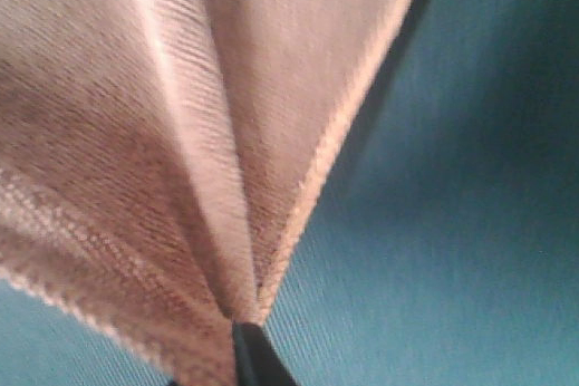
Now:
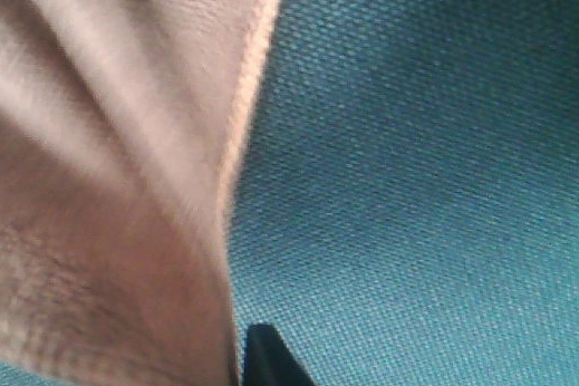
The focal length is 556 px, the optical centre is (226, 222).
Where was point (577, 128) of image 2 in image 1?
out of view
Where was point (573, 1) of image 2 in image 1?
out of view
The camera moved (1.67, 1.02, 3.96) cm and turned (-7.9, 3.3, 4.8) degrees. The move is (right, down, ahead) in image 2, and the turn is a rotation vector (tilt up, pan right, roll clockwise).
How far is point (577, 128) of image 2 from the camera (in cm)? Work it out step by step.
In image 1: out of view, so can't triangulate
Depth by eye ≈ 12.7 cm
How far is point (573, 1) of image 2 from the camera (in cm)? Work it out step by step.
In image 1: out of view, so can't triangulate
Depth by eye ≈ 11.2 cm
